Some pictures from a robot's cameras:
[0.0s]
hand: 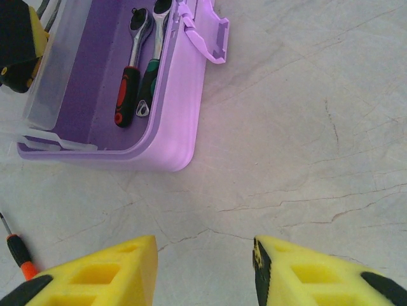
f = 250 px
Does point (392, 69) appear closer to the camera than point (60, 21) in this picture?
yes
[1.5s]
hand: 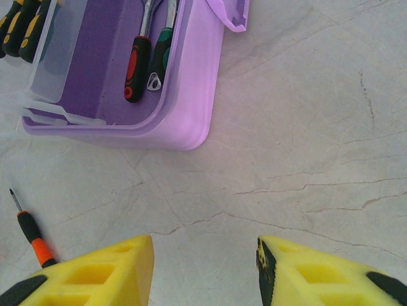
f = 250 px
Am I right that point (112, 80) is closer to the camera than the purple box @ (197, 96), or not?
no
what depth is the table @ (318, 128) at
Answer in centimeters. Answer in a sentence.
That's 17.1 cm.
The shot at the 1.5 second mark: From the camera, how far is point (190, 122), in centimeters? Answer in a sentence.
The depth is 17.2 cm.
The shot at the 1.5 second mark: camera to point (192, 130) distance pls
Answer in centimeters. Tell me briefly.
Around 18.0 cm.
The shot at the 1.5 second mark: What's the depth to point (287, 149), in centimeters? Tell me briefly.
17.7 cm, roughly.
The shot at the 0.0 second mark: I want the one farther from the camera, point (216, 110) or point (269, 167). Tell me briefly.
Probably point (216, 110).
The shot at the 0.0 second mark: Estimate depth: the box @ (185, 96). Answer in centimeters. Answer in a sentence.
I'd say 19.6 cm.
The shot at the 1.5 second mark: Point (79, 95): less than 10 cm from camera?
no
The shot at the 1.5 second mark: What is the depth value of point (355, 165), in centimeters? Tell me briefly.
Depth: 15.6 cm.
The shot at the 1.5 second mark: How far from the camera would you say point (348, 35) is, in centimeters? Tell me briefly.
17.7 cm or so.
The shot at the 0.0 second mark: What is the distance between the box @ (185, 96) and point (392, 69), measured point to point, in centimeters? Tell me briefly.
Roughly 15.2 cm.
